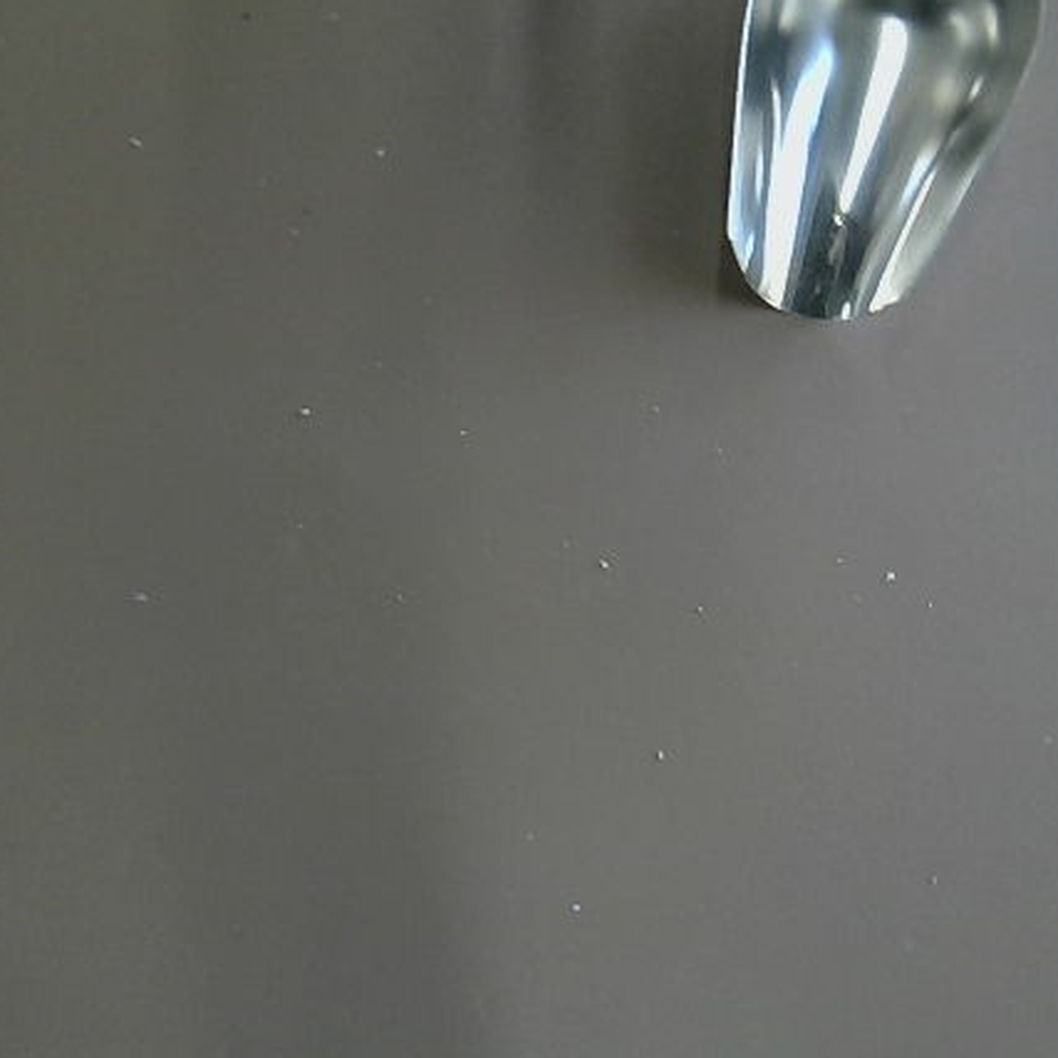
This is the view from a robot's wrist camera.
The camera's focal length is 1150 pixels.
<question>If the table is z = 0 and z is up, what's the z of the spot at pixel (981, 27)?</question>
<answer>3.3 cm</answer>
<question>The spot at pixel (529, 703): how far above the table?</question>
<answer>0.0 cm</answer>
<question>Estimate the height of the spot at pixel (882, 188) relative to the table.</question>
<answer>2.5 cm</answer>
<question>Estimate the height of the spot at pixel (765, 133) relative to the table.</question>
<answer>2.5 cm</answer>
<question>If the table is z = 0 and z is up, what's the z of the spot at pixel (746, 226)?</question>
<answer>2.1 cm</answer>
